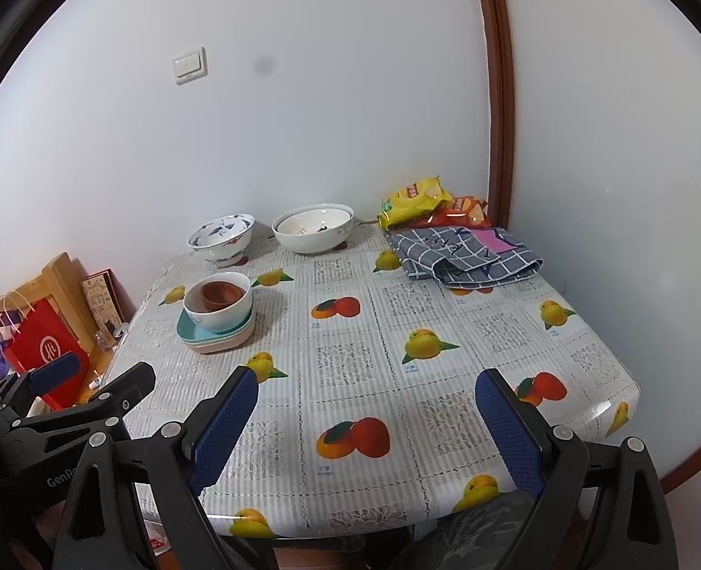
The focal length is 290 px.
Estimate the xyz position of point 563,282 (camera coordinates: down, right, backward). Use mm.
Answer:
(-8, 516, -572)

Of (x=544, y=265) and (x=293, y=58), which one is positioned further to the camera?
(x=544, y=265)

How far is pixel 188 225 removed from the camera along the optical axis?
734 millimetres

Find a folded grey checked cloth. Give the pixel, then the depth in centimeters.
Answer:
(466, 255), 54.2 centimeters

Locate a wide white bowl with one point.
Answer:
(313, 229)

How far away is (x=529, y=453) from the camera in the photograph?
0.206 ft

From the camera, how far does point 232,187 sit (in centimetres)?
70.4

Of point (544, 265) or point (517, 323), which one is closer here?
point (517, 323)

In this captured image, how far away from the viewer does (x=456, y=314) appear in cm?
44.9

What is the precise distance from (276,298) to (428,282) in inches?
11.15

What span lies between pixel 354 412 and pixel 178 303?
18.19 inches

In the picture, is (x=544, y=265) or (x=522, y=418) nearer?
(x=522, y=418)

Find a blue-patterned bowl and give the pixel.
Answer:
(221, 236)

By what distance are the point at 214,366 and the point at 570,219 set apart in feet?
2.518

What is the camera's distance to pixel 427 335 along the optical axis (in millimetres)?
419

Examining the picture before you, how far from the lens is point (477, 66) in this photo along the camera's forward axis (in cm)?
57.6

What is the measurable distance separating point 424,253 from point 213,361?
0.393m

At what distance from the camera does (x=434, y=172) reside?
0.747 metres

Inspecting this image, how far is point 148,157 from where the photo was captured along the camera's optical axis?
61.1cm

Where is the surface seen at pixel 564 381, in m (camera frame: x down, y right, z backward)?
(0.132, 0.290, -0.304)
